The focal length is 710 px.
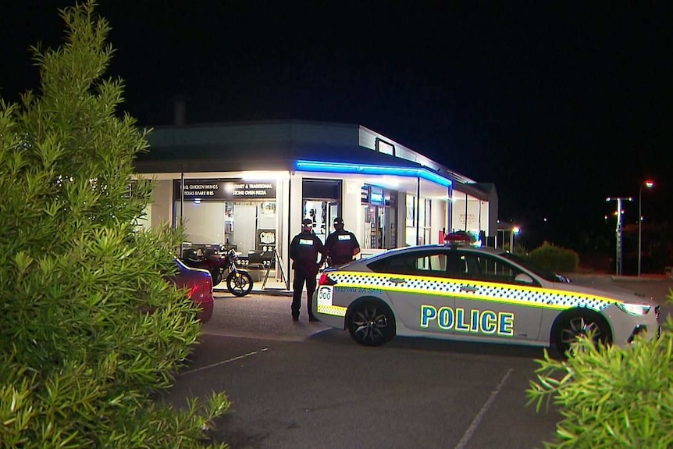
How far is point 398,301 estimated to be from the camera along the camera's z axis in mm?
10438

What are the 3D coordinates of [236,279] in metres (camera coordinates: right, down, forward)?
(-2.51, 1.37, 17.80)

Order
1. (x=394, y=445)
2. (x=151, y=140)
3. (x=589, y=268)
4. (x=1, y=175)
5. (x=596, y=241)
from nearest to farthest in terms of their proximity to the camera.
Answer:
1. (x=1, y=175)
2. (x=394, y=445)
3. (x=151, y=140)
4. (x=589, y=268)
5. (x=596, y=241)

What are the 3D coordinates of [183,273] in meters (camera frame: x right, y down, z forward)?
(-2.34, 0.75, 10.82)

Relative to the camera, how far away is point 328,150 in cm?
2097

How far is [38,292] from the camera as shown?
256cm

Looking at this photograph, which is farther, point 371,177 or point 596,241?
point 596,241

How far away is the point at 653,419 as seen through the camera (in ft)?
7.80

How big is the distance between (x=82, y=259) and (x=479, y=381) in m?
6.61

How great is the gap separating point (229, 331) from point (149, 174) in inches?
384

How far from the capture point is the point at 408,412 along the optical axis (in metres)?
6.99

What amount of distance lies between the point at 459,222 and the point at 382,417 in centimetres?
3115

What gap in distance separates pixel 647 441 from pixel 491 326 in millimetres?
7715

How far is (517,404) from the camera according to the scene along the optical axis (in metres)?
7.43

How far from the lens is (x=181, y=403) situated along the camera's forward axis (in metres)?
7.17

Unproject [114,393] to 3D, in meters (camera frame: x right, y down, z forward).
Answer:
(-0.90, 0.69, 2.87)

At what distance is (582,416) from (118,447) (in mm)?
1743

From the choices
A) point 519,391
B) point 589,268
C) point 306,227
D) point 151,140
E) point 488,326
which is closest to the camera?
point 519,391

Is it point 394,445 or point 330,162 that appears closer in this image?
point 394,445

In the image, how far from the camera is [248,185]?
21.0m

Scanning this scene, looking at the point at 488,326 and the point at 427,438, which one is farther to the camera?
the point at 488,326

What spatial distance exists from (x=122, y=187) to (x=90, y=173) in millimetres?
149

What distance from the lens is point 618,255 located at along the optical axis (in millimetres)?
27359
